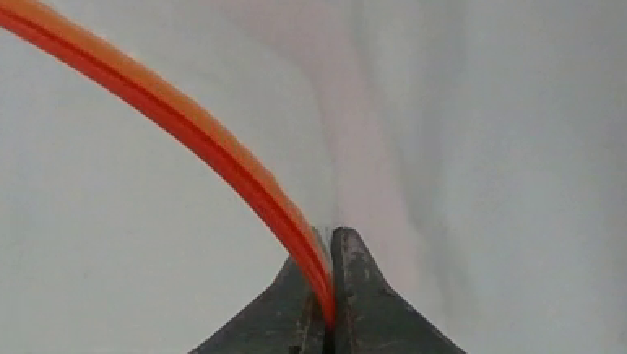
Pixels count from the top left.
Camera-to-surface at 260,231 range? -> Looks like 40.8cm.
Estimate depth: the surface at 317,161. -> I'd estimate 40.5cm.
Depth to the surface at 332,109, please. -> Roughly 40.7cm from the viewpoint.
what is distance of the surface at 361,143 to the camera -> Estimated at 40.0cm.
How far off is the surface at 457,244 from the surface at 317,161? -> About 9.2cm, straight-line.
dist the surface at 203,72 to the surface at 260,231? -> I get 10.6cm.
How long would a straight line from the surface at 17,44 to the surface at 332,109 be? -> About 22.2cm.
